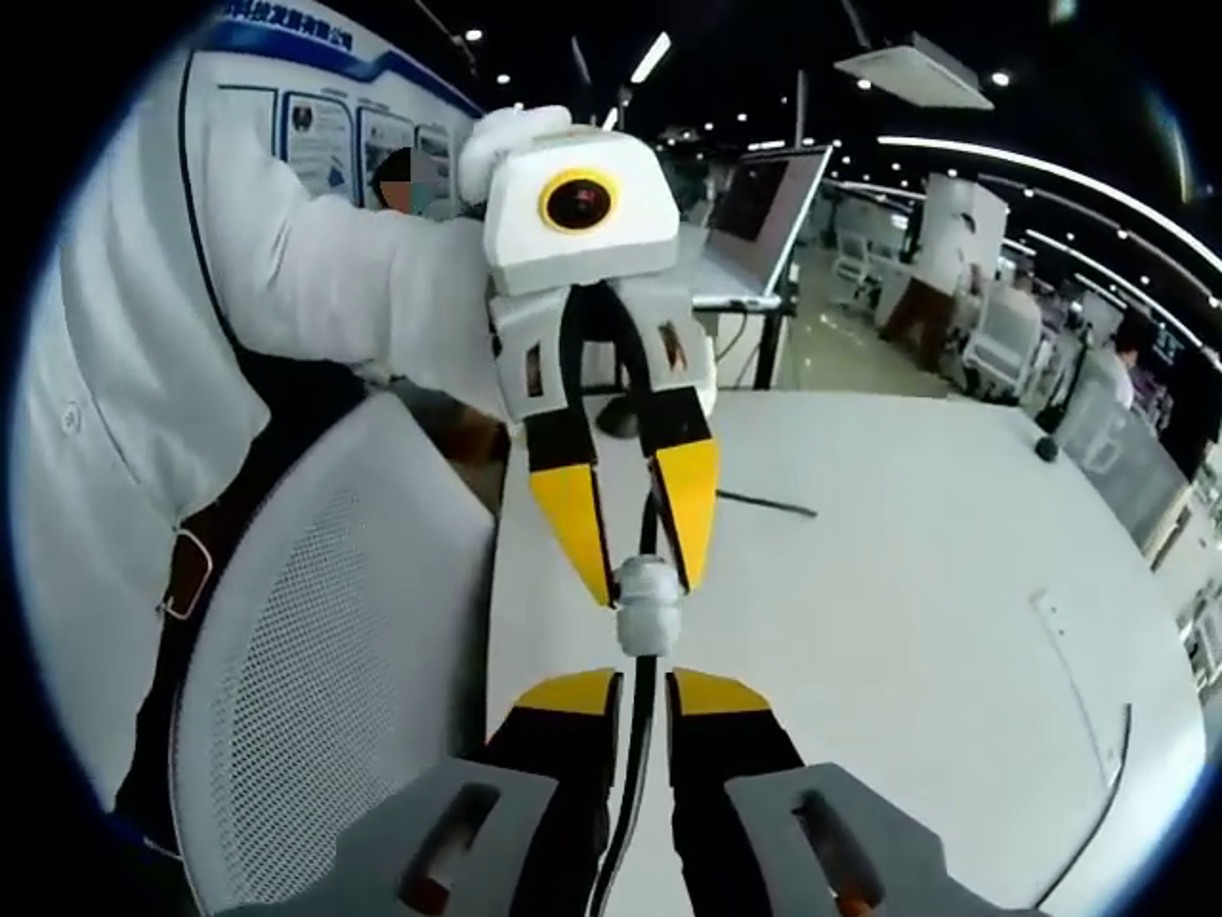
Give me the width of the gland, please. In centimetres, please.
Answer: ~2.0 cm.
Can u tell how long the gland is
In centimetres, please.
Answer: ~3.1 cm.
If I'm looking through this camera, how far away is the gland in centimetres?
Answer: ~11.9 cm.
